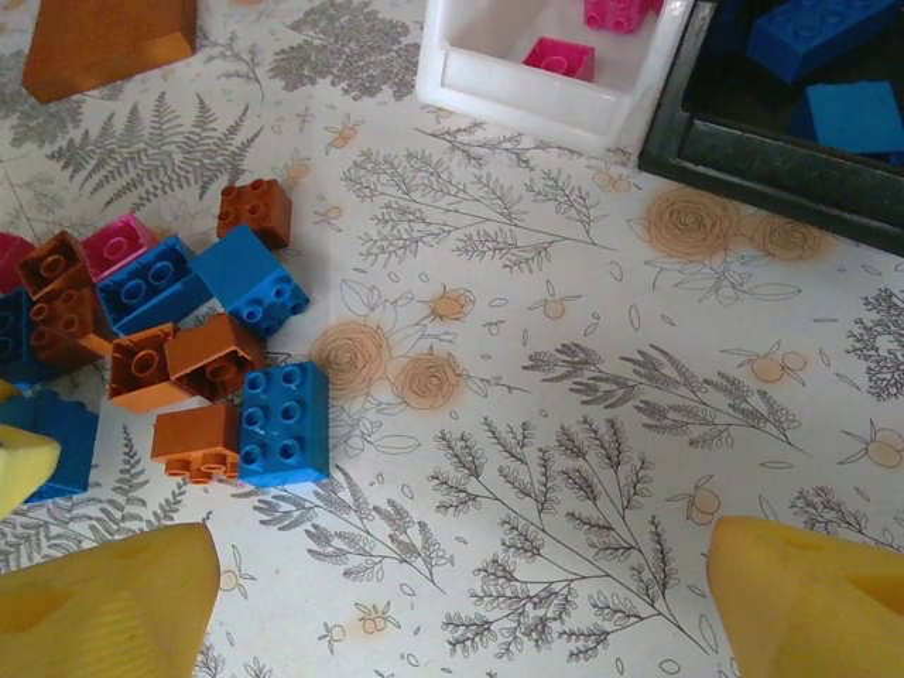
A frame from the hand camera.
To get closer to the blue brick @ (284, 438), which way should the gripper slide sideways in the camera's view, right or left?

left

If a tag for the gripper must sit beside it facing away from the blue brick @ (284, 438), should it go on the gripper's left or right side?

right

